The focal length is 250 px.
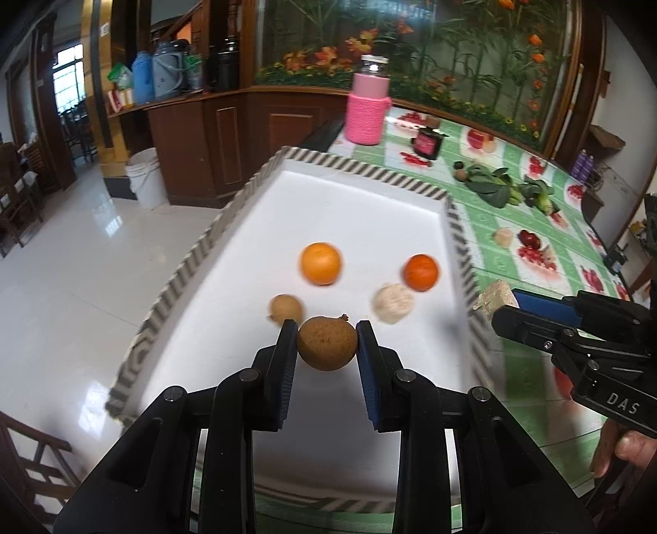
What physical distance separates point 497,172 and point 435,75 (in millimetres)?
961

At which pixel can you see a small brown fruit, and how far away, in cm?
(286, 308), 16.3 cm

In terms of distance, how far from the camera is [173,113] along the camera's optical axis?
990 millimetres

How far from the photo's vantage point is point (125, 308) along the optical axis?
937mm

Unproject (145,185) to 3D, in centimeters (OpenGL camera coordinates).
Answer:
(-120.3, 55.9, -131.2)

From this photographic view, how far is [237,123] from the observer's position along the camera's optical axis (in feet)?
3.848

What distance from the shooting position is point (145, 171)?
1.253 meters

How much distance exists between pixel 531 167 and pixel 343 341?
75.1 cm

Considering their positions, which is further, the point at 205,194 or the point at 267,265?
the point at 205,194

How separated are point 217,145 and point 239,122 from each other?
0.175 metres

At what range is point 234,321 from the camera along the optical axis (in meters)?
0.172

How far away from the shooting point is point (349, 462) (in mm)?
120

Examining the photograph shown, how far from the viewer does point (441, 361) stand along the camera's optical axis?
172 mm

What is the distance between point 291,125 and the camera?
1.192 meters

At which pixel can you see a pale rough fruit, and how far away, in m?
(393, 303), 0.183 m

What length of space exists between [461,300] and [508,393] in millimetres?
98

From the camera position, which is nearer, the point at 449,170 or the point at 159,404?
the point at 159,404

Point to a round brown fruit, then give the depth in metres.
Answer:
(327, 343), 0.102 metres

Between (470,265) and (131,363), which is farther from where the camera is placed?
(470,265)

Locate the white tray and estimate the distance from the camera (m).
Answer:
(370, 213), 0.282 m

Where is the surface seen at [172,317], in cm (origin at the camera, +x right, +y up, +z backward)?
(-10.5, -3.4, -14.8)
